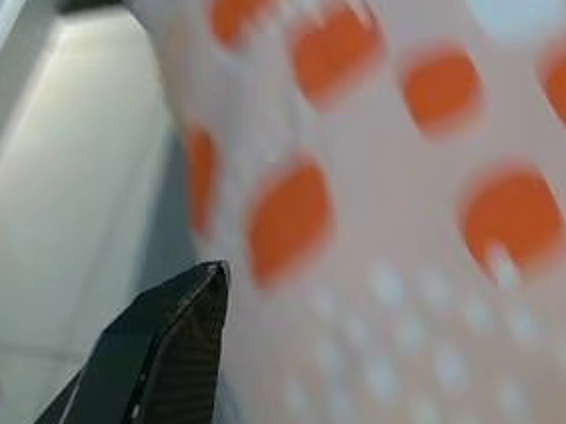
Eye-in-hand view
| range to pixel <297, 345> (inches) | 15.5 |
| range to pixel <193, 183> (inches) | 21.0 |
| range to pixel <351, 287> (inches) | 15.1 |
